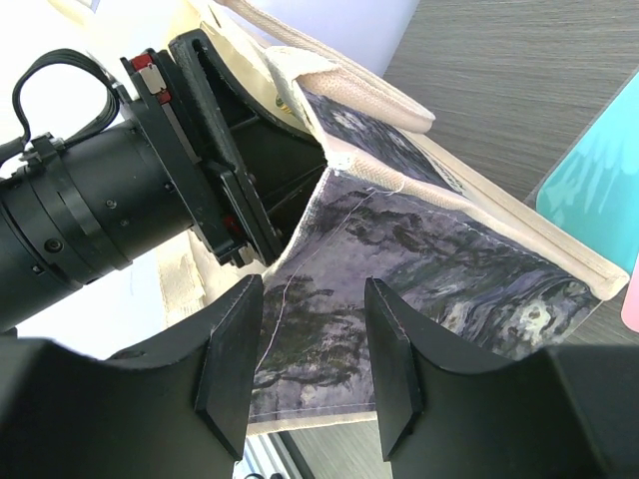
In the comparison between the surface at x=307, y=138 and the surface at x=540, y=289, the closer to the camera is the surface at x=307, y=138.
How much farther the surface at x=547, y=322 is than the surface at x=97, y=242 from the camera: 6.7 inches.
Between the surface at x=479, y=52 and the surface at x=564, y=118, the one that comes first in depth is the surface at x=564, y=118.
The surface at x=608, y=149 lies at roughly 13.1 inches from the camera.
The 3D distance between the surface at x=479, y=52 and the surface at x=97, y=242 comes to 18.4 inches.
